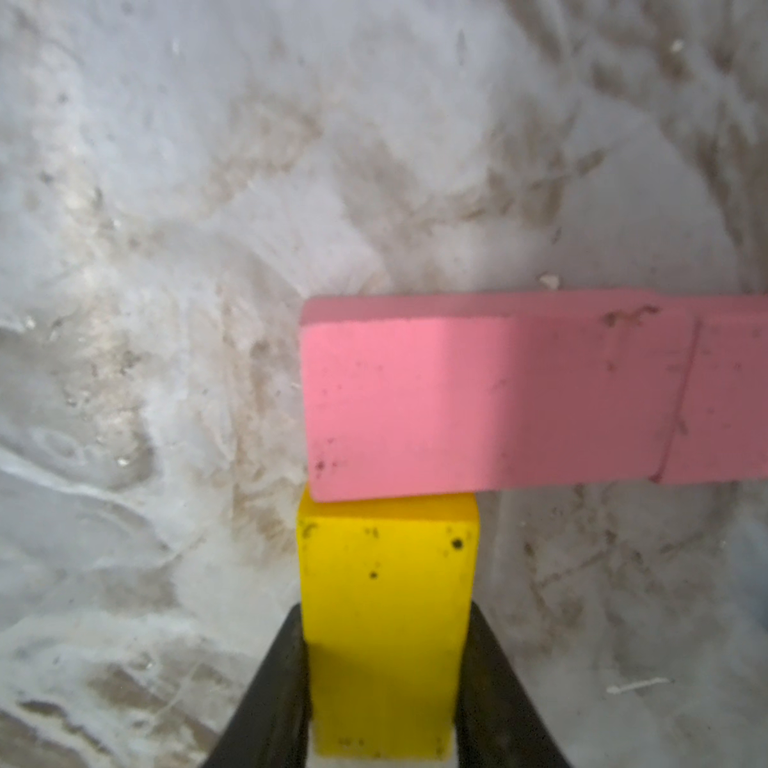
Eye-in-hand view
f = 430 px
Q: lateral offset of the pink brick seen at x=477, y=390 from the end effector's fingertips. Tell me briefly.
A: Best guess: 0.5in to the right.
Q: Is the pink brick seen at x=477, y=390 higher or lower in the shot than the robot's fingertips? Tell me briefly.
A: In the shot, the pink brick seen at x=477, y=390 appears higher than the robot's fingertips.
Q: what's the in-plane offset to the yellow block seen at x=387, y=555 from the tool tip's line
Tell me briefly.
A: Roughly 0.0in to the left and 1.2in up.
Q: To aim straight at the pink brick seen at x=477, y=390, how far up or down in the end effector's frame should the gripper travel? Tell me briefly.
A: Should be 2.2in up.
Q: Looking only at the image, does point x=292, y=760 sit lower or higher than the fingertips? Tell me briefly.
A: Point x=292, y=760 is lower in the image.
